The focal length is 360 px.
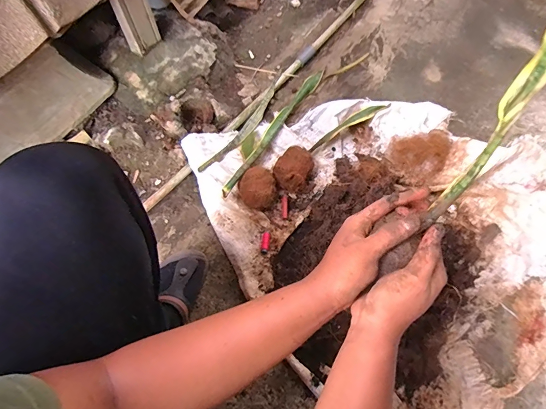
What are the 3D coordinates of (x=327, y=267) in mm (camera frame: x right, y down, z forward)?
(59, 67, 381)

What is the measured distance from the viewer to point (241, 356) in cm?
36.3

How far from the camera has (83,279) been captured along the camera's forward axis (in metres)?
0.395

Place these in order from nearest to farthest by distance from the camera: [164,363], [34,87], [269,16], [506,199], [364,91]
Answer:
[164,363]
[34,87]
[506,199]
[364,91]
[269,16]

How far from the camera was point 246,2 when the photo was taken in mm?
1090

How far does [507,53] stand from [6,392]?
4.305 ft

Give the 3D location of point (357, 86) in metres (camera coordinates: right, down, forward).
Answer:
(0.238, -0.332, 0.993)

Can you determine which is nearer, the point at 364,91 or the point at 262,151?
the point at 262,151

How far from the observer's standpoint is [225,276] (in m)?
0.781

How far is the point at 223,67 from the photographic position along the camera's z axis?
3.140 feet

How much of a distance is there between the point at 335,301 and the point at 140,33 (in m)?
0.767

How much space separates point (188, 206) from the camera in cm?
85.5

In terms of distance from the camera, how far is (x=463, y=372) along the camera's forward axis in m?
0.678

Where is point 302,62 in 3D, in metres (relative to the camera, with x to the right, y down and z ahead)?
(0.085, -0.402, 1.003)

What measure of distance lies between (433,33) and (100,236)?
110.1 cm

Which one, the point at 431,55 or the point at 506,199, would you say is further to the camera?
the point at 431,55

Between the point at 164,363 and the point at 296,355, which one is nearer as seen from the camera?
the point at 164,363

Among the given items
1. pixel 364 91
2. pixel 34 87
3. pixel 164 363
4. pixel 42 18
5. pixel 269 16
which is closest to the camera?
pixel 164 363

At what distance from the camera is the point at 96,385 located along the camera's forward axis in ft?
1.086

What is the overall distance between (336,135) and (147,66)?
19.63 inches

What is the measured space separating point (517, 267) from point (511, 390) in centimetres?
25.5

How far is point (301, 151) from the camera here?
834mm

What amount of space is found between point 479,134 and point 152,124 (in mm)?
845
